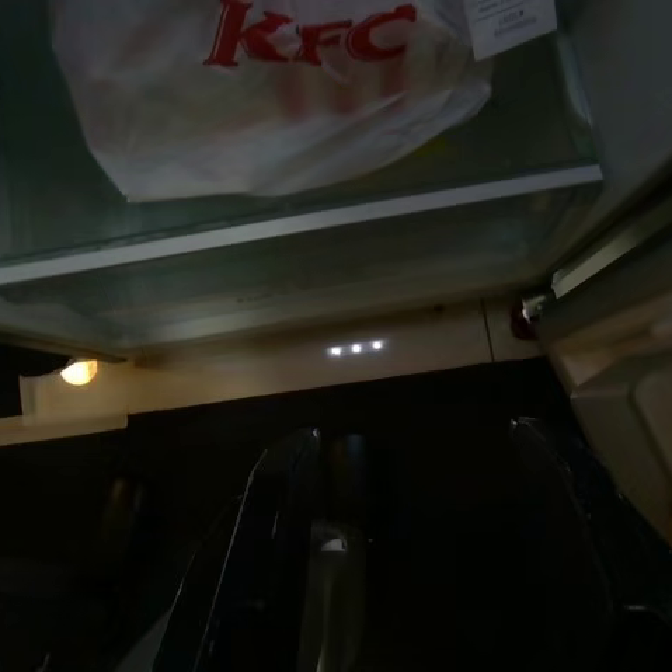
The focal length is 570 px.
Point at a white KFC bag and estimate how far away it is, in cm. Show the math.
Location: (205, 97)
Opposite edges: (73, 100), (486, 100)
Apparent size = 486 − 73 = 413 px
True size ≈ 21.1 cm
Depth = focal length × true size ÷ apparent size = 570 × 21.1 ÷ 413 = 29.1 cm
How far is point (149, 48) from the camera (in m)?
0.25
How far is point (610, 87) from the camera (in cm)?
29.8
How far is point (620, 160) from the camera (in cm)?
30.9
